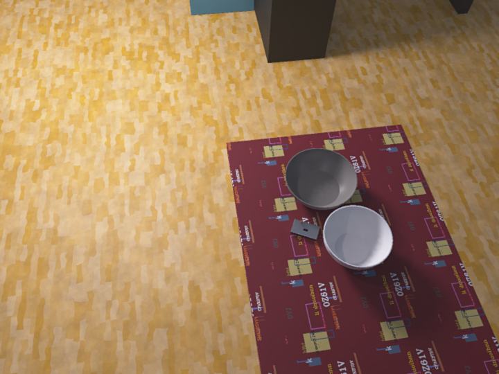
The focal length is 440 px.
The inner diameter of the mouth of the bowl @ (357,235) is 16 cm.
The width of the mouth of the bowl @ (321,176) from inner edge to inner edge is 19 cm.
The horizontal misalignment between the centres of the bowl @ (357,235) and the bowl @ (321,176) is 19 cm.
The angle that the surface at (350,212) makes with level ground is 71°.
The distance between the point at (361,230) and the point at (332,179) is 17 cm.
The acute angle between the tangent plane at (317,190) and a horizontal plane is 0°.
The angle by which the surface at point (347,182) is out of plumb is 38°.
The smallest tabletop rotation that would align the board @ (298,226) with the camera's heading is 73°.
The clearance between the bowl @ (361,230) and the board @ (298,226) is 3 cm.
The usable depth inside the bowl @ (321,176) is 5 cm.
